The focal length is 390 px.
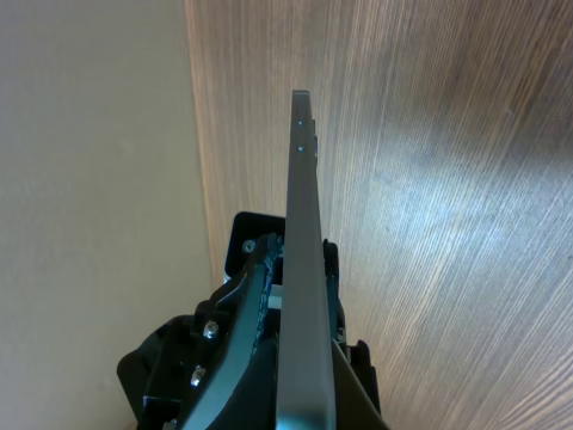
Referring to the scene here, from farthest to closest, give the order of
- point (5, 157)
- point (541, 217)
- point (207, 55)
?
point (207, 55)
point (5, 157)
point (541, 217)

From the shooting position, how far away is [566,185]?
0.274m

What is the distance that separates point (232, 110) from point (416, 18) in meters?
0.265

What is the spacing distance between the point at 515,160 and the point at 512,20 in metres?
0.100

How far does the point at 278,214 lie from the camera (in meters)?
0.532

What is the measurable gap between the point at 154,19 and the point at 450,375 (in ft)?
1.770

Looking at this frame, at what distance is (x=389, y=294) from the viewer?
1.494 ft

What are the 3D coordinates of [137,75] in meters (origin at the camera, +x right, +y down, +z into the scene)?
(-0.176, -0.165, 0.465)

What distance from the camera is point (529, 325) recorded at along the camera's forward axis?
0.347 m

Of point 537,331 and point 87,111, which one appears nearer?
point 537,331

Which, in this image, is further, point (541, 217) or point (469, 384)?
point (469, 384)

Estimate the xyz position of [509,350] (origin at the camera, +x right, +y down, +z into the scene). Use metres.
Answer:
(0.221, 0.135, 0.375)

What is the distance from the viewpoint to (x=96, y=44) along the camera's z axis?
41.5 cm

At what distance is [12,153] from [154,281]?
1.020 ft

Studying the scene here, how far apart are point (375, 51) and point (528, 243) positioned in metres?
0.206

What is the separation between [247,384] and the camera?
0.069 metres

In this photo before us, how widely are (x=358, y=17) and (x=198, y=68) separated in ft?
0.820

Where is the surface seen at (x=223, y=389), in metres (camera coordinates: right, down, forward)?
(-0.021, 0.058, 0.129)

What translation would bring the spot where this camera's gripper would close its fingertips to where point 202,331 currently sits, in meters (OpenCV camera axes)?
(-0.041, 0.018, 0.081)

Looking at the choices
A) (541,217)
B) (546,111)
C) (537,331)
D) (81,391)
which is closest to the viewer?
(546,111)

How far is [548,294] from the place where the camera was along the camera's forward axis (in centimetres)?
32.0

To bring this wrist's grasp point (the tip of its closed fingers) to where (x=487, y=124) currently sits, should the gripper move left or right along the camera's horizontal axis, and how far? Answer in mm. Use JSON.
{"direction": "right", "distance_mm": 152}

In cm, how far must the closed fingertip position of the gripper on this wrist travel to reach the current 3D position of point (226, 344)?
4.4

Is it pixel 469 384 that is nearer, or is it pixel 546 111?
pixel 546 111

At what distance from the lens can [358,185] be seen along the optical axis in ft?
1.348

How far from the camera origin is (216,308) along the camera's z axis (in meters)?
0.172

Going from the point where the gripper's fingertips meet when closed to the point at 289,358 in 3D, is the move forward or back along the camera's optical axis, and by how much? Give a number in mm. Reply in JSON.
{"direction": "back", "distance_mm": 26}
